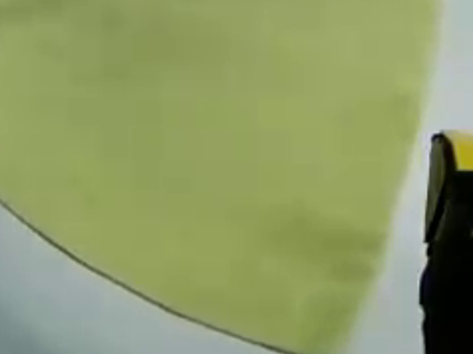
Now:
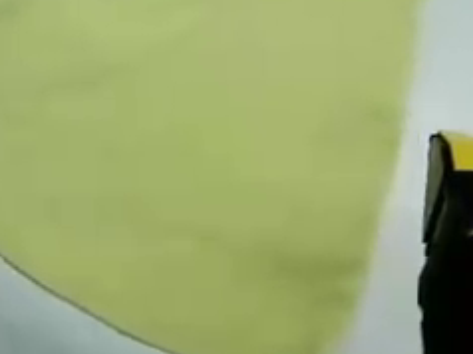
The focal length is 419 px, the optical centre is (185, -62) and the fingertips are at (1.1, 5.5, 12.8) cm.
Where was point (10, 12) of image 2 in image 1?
[49, 5]
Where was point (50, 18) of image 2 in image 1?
[89, 11]
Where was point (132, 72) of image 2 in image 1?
[166, 59]
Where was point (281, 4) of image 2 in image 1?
[307, 2]
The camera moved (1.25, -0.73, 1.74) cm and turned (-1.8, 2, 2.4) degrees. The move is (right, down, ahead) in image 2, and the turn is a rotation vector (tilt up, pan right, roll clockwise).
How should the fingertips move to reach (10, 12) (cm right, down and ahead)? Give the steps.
Match in image 1: (49, 5)
Lens distortion: too large to triangulate
Estimated depth ≈ 24.0 cm
Right of the camera ≈ -10.7 cm
Down from the camera ≈ 4.6 cm
From the fingertips = (right, down, depth) - fingertips = (-10.7, 4.6, 24.0) - (1.1, 5.5, 12.8) = (-11.8, -0.9, 11.2) cm
Between the fingers? no
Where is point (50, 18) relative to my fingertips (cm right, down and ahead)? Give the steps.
Match in image 1: (89, 11)
Lens distortion: too large to triangulate
Estimated depth ≈ 23.0 cm
Right of the camera ≈ -7.7 cm
Down from the camera ≈ 4.6 cm
From the fingertips = (right, down, depth) - fingertips = (-7.7, 4.6, 23.0) - (1.1, 5.5, 12.8) = (-8.8, -0.9, 10.2) cm
Between the fingers? no
